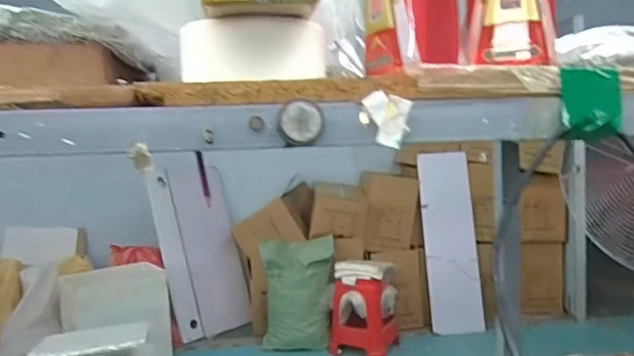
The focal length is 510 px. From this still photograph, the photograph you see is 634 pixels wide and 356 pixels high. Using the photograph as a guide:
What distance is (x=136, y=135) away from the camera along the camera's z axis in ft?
1.115

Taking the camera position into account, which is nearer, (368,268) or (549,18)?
(549,18)

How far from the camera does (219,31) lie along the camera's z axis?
355mm

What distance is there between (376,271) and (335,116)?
2.616 m

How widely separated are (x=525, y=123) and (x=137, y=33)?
1.177ft

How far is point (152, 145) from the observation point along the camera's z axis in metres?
0.341

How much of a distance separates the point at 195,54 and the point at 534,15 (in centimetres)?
25.4

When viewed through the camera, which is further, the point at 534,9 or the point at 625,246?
the point at 625,246

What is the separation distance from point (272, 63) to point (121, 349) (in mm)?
778

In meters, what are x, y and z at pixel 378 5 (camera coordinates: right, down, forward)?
(0.047, -0.131, 0.388)

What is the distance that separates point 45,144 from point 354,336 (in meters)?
2.629

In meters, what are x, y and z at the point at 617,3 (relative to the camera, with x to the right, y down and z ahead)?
(0.698, -0.406, 1.184)

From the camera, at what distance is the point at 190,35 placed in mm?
378

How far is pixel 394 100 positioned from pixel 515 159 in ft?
1.581

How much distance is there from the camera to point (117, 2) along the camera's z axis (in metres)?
0.418

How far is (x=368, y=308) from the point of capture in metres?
2.824

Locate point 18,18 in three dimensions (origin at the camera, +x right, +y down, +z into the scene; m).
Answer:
(-0.263, -0.140, 0.450)

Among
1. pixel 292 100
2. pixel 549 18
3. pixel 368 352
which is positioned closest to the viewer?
pixel 292 100

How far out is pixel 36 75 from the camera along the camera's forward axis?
0.413 m

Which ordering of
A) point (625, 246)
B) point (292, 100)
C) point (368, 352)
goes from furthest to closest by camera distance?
point (368, 352) > point (625, 246) > point (292, 100)

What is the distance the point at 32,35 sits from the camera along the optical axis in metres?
0.450

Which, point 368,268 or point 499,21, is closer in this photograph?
point 499,21

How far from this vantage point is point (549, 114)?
1.187ft
